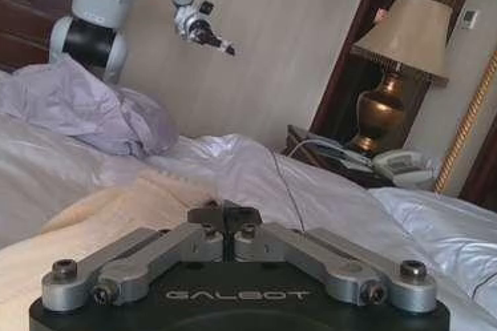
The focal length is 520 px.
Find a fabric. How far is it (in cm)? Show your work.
Pixel: (57, 96)
Edges: (15, 74), (173, 143)
Span in pixels = sqrt((173 - 15)^2 + (143 - 74)^2) = 172 px
Physical span: about 43.6 cm
Depth = focal length * physical span / span in pixels = 520 * 43.6 / 172 = 131.8 cm
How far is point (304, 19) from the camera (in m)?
3.536
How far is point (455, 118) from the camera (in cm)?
216.4
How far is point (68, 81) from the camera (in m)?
1.329
